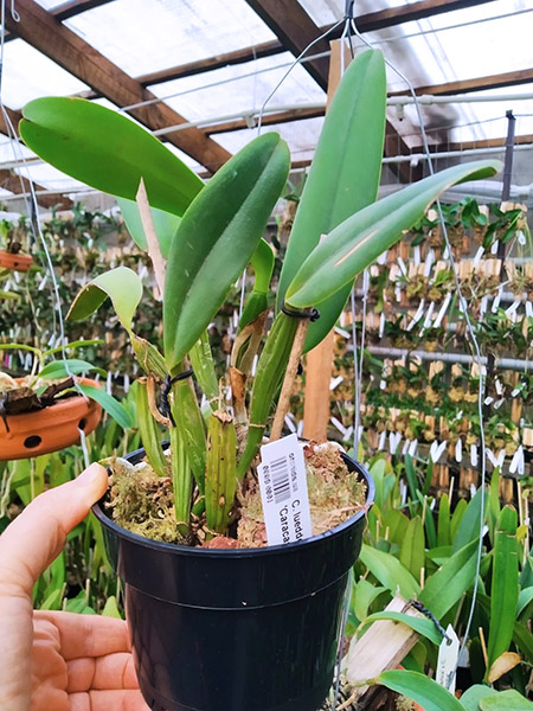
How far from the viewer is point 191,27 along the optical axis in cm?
209

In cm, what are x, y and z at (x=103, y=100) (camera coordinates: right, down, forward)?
(-88, -138, 272)

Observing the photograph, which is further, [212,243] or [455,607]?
[455,607]

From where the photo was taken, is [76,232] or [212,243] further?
[76,232]

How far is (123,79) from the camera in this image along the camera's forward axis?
2.55 metres

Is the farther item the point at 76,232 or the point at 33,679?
the point at 76,232

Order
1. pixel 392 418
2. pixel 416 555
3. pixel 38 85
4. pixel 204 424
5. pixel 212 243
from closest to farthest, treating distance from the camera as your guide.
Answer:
pixel 212 243 → pixel 204 424 → pixel 416 555 → pixel 392 418 → pixel 38 85

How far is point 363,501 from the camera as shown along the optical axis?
1.21ft

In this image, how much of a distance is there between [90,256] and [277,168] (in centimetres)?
272

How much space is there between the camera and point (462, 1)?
64.5 inches

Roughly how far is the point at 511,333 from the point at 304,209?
1690 mm

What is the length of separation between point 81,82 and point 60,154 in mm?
2773

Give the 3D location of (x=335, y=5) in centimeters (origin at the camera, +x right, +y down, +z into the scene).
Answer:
(26, -132, 189)

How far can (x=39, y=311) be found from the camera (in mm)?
3082

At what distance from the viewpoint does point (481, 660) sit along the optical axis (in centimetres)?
78

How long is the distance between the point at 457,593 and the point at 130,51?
262 cm

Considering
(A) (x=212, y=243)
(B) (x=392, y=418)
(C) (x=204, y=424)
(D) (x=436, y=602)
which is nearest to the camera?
(A) (x=212, y=243)

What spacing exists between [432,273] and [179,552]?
74.2 inches

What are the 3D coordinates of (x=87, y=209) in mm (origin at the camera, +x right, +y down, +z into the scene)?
(-1188, -969, 3332)

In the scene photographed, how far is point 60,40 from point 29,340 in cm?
171

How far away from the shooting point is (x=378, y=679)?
1.54 ft

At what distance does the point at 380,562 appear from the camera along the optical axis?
76cm

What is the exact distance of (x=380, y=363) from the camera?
2.05 metres
